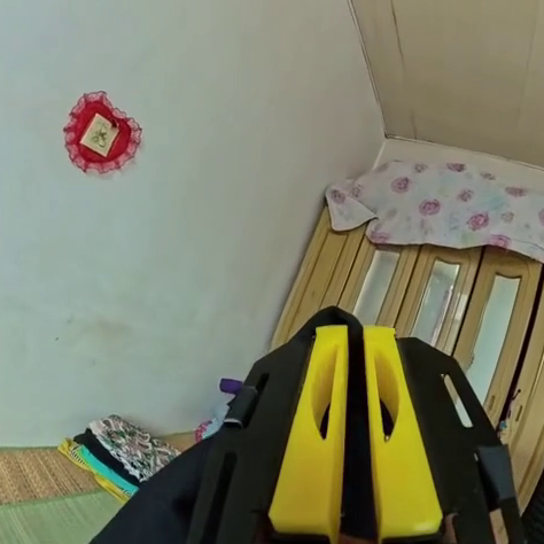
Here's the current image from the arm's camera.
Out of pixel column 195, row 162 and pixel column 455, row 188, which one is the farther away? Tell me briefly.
It's pixel column 455, row 188.
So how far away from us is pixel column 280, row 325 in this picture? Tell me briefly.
Roughly 284 centimeters from the viewpoint.
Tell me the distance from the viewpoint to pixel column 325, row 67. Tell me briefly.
248 centimeters, roughly.
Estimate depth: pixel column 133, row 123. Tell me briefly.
Around 145 centimeters.
